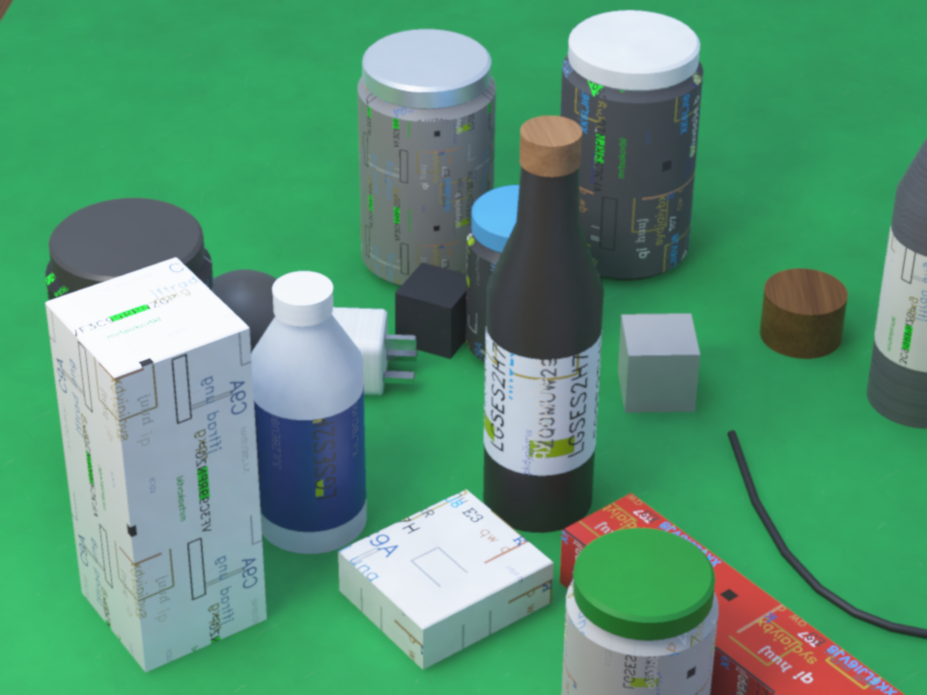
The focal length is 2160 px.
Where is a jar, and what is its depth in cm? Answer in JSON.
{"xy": [640, 617], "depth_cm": 97.0}
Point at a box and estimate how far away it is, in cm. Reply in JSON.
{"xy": [160, 459], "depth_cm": 100.7}
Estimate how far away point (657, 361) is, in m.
1.229
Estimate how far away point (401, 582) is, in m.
1.086
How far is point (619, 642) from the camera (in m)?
0.981
